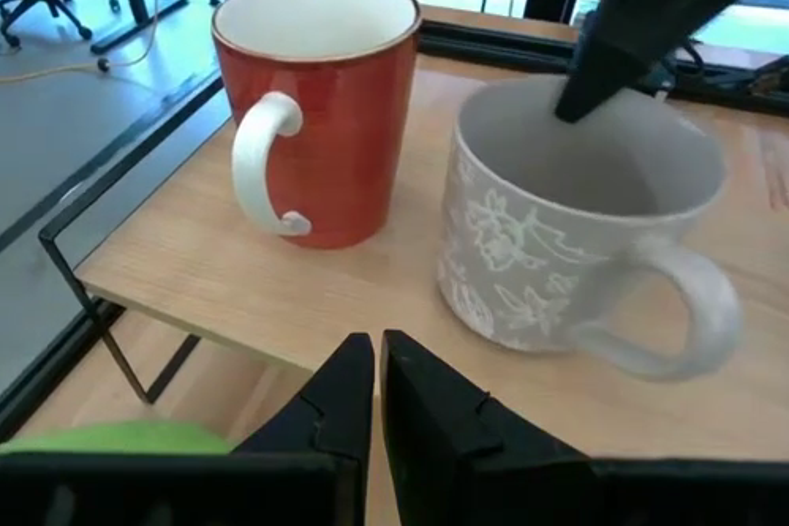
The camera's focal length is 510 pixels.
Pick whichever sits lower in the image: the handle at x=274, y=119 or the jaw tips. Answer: the jaw tips
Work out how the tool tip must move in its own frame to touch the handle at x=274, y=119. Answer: 3.3 centimetres left, 4.1 centimetres up, 11.5 centimetres forward
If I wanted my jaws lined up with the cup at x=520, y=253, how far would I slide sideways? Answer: 6.4 centimetres right
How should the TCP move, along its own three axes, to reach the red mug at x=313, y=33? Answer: 2.0 centimetres left, 7.9 centimetres up, 19.8 centimetres forward
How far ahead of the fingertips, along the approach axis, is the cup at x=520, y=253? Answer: 9.3 centimetres
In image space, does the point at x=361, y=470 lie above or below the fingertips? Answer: below
